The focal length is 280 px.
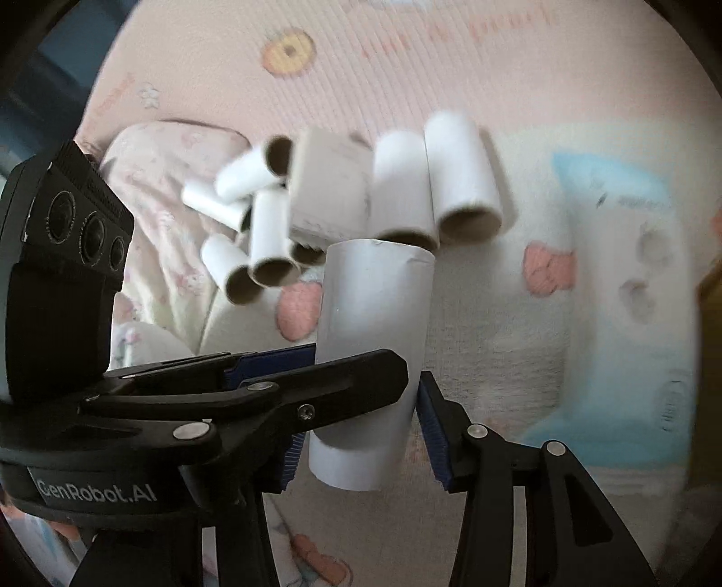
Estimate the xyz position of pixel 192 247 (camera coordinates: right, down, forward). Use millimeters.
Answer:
(-186, -61, 263)

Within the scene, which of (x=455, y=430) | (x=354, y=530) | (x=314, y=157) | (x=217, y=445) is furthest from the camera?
(x=314, y=157)

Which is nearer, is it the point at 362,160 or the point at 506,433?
the point at 506,433

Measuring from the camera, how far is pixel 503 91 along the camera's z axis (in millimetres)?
169

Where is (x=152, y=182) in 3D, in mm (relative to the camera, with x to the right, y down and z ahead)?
(-266, -154, 256)

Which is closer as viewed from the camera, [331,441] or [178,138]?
[331,441]

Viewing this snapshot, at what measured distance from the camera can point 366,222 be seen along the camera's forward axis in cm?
18.1

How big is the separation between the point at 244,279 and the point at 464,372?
7.65 inches

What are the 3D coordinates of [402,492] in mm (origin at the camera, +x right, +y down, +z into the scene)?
(22, 101, 122)

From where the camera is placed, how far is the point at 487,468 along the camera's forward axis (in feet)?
0.190

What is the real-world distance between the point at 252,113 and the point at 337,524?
41.3 centimetres

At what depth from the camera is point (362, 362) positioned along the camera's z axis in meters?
0.081

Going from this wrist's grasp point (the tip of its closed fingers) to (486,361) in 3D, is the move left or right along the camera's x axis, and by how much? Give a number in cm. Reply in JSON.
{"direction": "right", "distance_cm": 6.2}

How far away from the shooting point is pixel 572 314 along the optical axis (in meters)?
0.112

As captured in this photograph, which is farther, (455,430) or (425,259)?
(425,259)

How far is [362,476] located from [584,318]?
0.129 metres

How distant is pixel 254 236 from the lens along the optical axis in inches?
8.01

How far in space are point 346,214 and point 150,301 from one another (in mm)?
231

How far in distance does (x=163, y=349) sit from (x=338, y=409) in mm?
177

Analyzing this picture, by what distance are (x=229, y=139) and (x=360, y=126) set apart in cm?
17.8

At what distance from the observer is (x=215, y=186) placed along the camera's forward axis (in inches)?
9.22

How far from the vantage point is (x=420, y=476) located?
0.401 ft

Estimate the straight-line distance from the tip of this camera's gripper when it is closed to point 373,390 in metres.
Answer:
0.048

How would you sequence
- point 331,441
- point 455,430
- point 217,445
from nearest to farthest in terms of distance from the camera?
point 217,445 < point 455,430 < point 331,441

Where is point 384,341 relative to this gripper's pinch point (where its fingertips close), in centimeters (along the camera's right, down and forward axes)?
(0.7, -2.4, -3.7)

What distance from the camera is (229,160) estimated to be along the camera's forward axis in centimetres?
28.6

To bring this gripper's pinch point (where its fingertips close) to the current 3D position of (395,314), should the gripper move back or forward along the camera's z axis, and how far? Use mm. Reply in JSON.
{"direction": "back", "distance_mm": 36}
